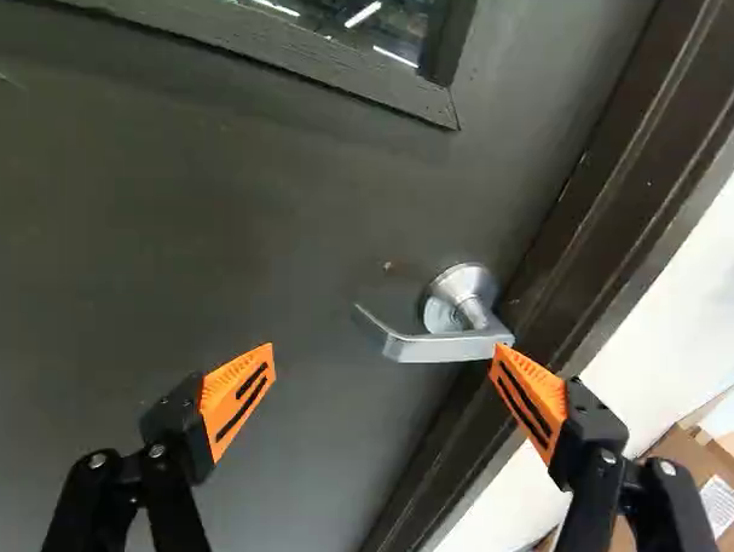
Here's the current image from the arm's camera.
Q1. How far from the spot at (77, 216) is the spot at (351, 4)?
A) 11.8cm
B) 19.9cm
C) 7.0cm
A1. B

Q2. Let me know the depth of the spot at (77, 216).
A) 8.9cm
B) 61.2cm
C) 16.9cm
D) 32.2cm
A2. C

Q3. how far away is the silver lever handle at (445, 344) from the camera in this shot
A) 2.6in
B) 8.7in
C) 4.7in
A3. B

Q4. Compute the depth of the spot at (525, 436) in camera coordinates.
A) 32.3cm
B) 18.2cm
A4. A

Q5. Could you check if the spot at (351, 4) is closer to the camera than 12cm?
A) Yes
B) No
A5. B

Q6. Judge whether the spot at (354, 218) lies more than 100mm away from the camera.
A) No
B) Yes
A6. B

